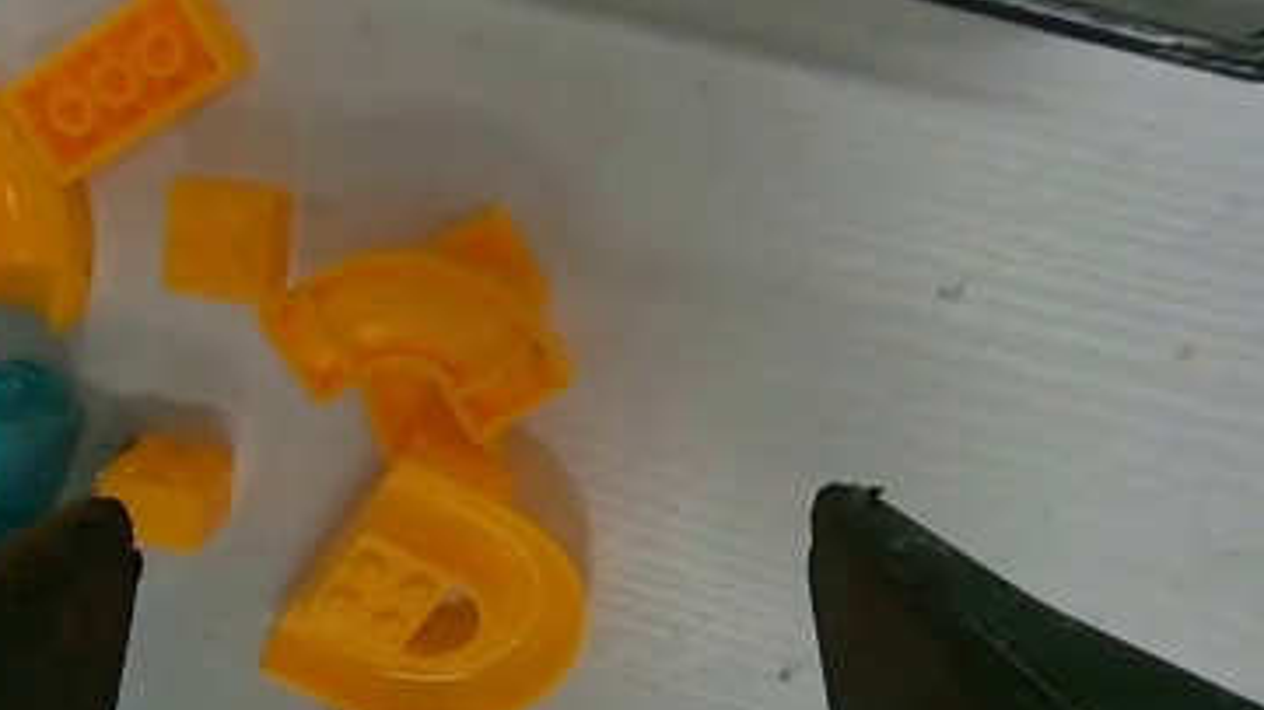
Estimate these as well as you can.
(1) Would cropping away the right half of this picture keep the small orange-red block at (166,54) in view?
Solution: yes
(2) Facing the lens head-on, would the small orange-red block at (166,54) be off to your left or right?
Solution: right
